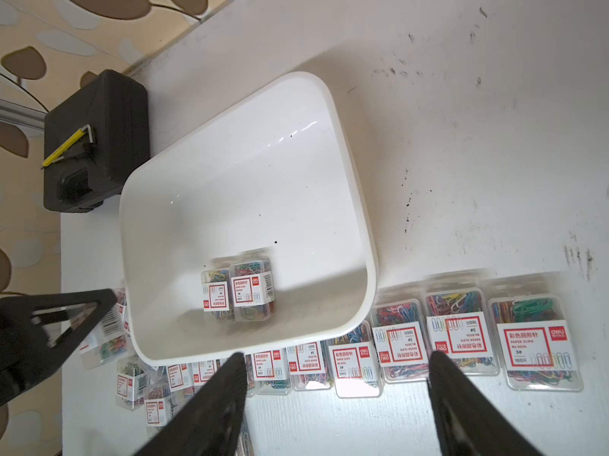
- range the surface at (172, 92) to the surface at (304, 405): 0.51 m.
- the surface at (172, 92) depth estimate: 0.48 m.
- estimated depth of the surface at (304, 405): 0.31 m.
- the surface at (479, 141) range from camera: 0.23 m.
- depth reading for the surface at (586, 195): 0.19 m.
